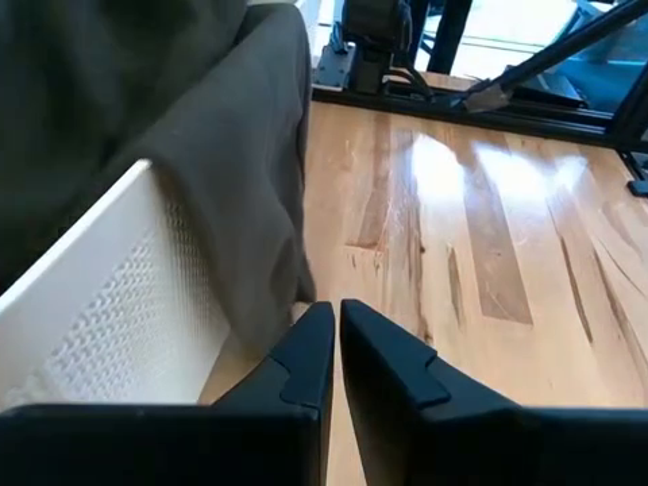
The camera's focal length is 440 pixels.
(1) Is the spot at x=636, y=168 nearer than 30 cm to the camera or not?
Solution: nope
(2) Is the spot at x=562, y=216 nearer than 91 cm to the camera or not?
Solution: yep
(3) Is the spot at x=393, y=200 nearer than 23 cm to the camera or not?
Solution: nope
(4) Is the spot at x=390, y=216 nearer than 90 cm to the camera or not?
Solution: yep
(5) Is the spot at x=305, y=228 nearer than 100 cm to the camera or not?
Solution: yep
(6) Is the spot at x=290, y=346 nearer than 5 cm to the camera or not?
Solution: nope
